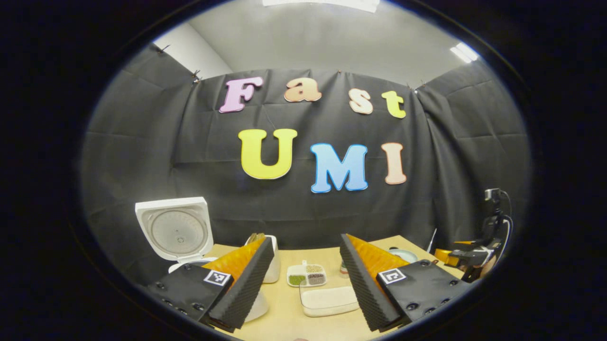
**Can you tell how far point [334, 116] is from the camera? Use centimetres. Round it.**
approx. 91 cm

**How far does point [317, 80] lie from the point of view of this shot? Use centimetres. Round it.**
approx. 91 cm

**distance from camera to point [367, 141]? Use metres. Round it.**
approx. 0.91 m

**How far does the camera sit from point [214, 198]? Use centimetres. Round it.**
approx. 83 cm

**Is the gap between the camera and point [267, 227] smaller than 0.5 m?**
no

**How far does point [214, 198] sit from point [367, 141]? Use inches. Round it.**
approx. 42 in

